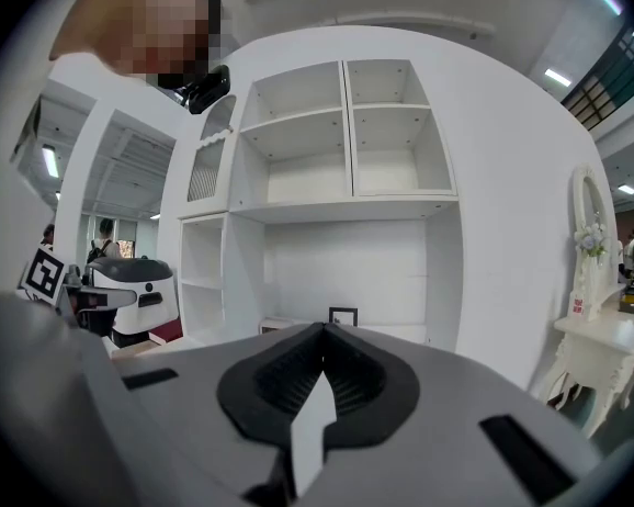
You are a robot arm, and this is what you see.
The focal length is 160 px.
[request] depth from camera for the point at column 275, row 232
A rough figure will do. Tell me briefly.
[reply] Close to 0.81 m.
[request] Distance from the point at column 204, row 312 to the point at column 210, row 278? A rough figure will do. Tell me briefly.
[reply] Around 0.16 m.
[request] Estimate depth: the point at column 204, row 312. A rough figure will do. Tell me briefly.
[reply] Roughly 0.67 m from the viewpoint.
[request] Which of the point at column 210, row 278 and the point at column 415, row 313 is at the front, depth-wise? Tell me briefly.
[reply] Pretty sure it's the point at column 415, row 313.
